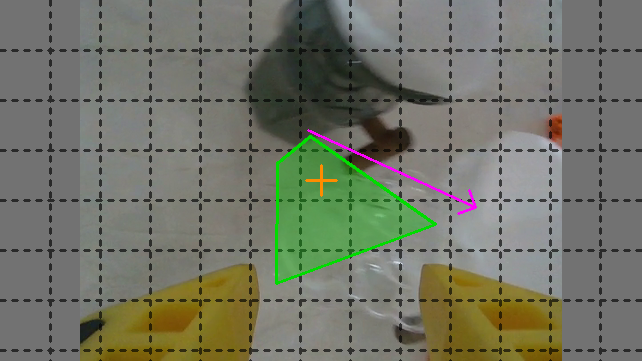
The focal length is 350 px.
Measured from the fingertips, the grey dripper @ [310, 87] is 14.8 centimeters away.
